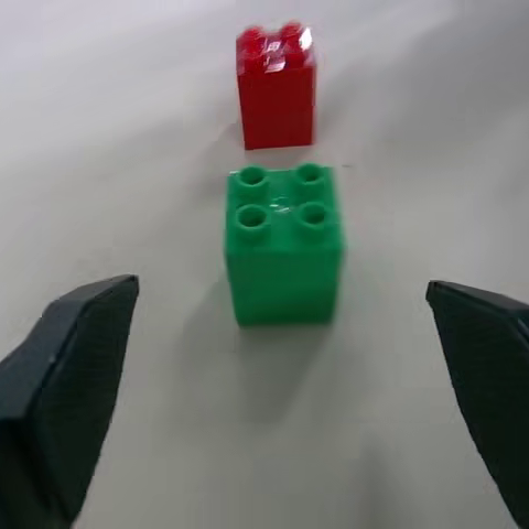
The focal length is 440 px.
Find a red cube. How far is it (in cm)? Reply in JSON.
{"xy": [276, 89], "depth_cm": 18.6}
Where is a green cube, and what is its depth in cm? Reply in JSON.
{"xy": [283, 248], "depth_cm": 11.9}
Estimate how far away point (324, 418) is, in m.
0.118
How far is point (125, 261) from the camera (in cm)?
16.4
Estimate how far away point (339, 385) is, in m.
0.124
